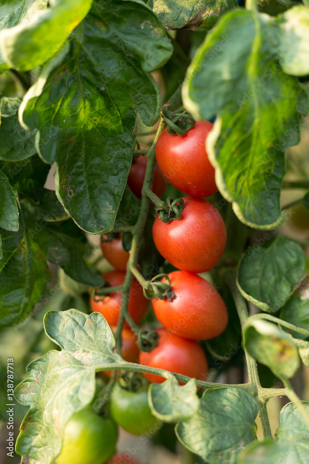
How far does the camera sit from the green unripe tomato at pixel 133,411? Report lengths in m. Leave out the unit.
0.399

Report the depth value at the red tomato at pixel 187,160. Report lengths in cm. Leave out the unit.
32.0

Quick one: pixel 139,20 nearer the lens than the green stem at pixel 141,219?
yes

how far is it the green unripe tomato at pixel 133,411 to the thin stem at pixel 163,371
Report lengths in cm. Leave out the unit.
10.9

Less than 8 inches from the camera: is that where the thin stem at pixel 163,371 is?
no

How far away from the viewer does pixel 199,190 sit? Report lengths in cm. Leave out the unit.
33.7

